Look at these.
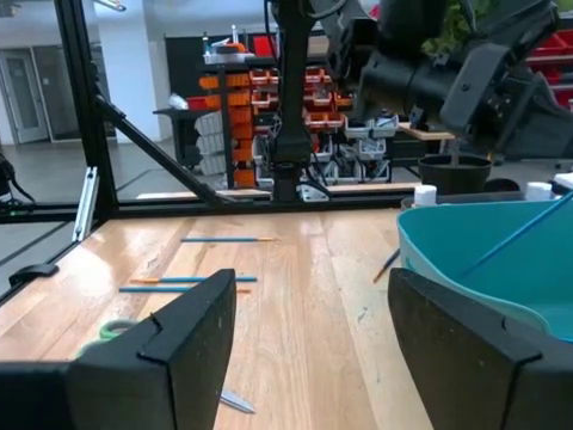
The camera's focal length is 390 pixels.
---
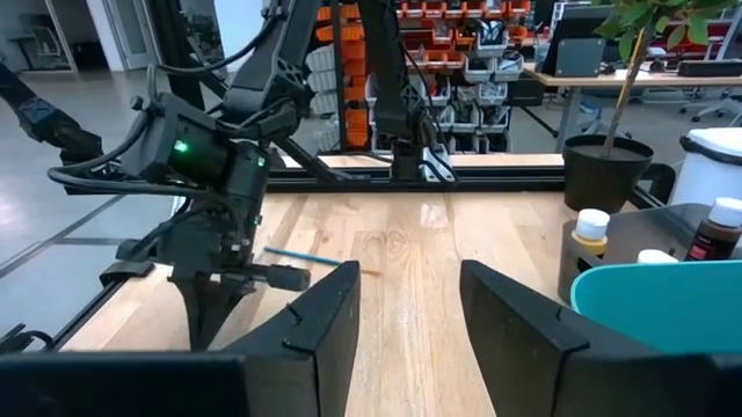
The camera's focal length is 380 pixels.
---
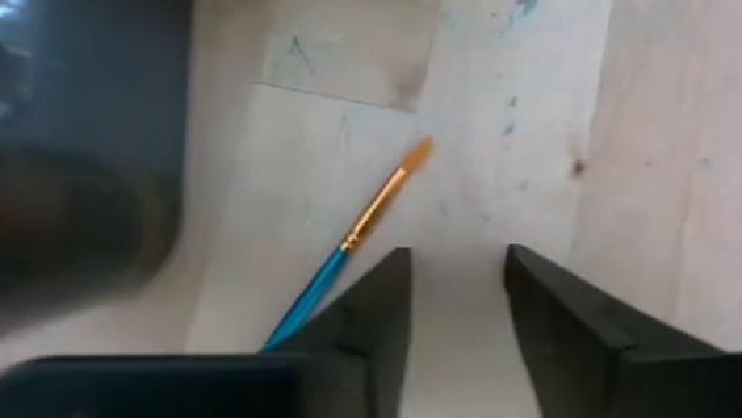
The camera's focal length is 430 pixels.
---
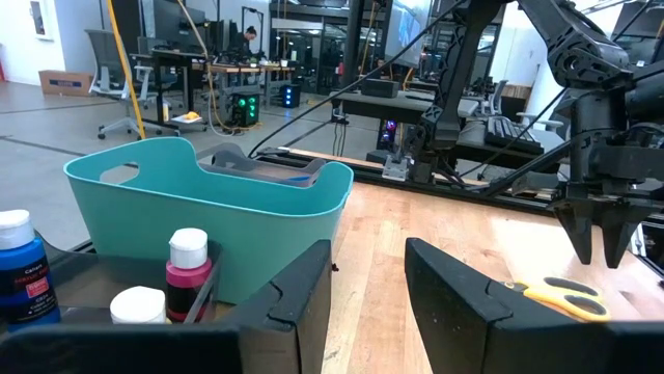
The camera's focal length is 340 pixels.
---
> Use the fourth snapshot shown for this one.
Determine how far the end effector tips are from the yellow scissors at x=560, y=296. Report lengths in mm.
416
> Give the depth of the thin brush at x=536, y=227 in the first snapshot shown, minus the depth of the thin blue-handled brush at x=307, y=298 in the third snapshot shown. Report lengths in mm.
259
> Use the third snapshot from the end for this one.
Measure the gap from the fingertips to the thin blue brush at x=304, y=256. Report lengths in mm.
402
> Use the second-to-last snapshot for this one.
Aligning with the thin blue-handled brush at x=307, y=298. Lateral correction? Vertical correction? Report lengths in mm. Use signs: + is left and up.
[36, -6]
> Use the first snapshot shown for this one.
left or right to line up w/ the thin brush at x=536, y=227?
right
